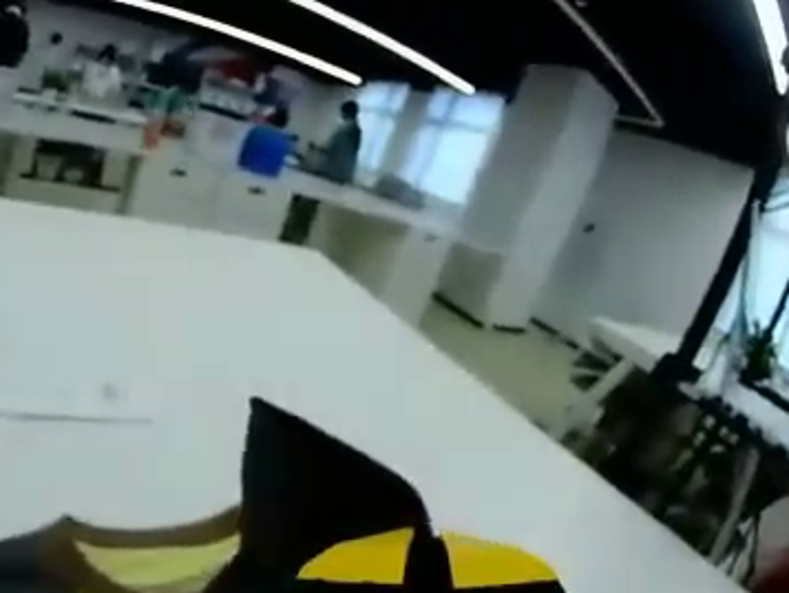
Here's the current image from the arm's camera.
The width across the white pillar @ <560, 122> works out to 3.3 feet.
Of the white pillar @ <560, 122> and the thin white strip @ <244, 36>, the one nearer the lens is the white pillar.
In the real scene, the white pillar @ <560, 122> and the thin white strip @ <244, 36> are separated by 13.4 feet, point to point.
